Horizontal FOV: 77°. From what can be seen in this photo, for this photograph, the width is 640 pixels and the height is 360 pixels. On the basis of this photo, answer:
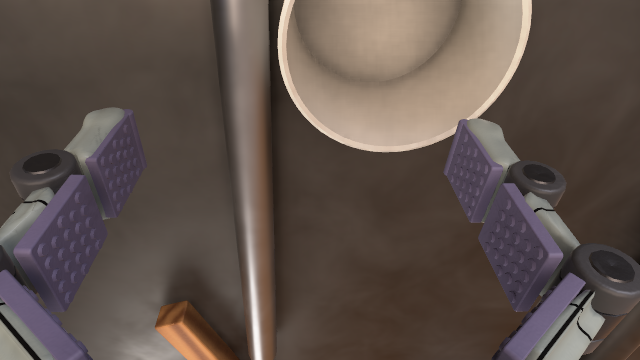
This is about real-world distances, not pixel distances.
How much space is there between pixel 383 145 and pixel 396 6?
7.2 centimetres

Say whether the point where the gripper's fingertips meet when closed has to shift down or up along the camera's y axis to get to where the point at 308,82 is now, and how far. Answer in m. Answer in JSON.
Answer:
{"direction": "up", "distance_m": 0.029}

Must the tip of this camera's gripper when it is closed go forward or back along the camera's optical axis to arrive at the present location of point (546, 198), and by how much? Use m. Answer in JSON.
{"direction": "back", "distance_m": 0.033}

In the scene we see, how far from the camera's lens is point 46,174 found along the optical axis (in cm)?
9.9

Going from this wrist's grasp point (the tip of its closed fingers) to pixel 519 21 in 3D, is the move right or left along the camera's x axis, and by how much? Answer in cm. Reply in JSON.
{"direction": "right", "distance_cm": 7.8}

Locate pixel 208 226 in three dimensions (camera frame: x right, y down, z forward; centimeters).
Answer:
(-8.0, 3.3, 28.8)

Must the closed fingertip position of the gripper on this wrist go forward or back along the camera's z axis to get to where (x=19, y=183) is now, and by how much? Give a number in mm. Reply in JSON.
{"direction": "back", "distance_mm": 42}

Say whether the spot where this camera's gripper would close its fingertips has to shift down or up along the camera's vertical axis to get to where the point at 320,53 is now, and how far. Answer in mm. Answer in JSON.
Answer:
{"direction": "up", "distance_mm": 51}

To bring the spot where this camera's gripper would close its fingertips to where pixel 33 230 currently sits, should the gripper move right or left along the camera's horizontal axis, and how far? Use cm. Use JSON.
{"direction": "left", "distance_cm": 5.4}

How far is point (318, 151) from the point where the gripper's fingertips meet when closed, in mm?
112

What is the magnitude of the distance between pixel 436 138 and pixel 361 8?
0.075m

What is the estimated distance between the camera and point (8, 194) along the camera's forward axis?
26.3cm

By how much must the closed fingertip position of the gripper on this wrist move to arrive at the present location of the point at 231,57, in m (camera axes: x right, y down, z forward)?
(-0.034, -0.043, 0.046)

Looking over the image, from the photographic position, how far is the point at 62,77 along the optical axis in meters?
0.215

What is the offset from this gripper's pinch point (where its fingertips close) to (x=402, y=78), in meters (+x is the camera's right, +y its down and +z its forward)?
(0.051, -0.040, 0.074)

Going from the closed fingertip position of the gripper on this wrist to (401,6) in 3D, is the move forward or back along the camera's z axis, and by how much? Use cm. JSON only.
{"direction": "forward", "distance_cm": 5.4}

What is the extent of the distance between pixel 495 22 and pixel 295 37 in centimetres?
8.4

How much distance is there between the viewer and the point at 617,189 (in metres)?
0.281

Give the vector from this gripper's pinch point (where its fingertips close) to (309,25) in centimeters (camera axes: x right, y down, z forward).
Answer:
(0.2, -6.2, 5.8)

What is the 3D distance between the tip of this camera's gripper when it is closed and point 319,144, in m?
0.109
